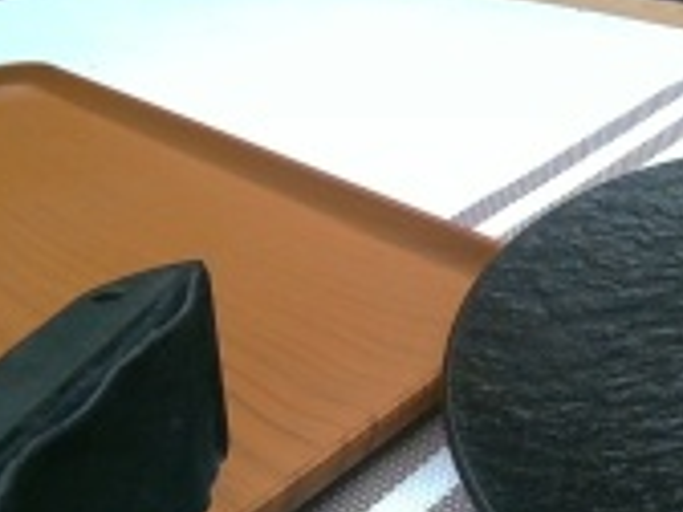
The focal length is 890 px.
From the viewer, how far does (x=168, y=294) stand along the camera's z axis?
0.089 m

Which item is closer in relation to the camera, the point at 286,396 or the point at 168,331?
the point at 168,331

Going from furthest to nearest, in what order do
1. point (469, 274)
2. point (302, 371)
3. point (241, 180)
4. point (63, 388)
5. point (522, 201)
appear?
point (241, 180)
point (522, 201)
point (469, 274)
point (302, 371)
point (63, 388)

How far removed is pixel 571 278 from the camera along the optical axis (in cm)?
24.0

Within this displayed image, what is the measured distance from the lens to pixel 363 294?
0.929ft

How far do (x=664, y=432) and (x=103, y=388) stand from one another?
151mm

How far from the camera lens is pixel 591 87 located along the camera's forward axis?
15.85 inches

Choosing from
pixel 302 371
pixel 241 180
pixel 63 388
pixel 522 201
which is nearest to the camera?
pixel 63 388

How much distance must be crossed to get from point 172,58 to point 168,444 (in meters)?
0.469

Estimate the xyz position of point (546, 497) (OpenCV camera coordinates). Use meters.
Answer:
(0.041, 0.049, 0.174)

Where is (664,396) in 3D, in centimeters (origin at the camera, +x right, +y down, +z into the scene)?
(7.7, 3.4, 20.3)

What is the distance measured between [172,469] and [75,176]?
33.3cm

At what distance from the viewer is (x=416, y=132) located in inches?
15.33

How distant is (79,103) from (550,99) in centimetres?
23.3

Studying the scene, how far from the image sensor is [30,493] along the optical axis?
0.067 m

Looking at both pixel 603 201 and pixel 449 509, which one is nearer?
pixel 449 509

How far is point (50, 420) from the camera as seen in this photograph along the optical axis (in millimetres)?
70

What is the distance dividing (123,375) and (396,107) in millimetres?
351

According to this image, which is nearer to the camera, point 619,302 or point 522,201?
point 619,302

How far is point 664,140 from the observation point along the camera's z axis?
1.111 feet

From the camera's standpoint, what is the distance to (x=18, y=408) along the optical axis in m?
0.071

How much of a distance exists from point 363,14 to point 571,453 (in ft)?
1.356

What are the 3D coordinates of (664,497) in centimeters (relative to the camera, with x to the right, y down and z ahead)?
(6.7, 5.1, 17.5)
